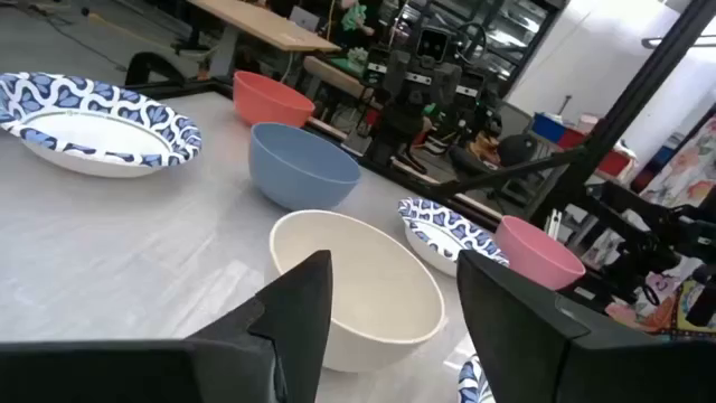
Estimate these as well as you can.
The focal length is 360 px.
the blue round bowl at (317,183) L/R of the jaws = left
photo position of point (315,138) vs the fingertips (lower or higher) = higher
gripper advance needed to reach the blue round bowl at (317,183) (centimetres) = 32
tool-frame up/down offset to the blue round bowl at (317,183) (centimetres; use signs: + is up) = -7
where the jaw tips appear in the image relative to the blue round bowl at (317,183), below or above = below
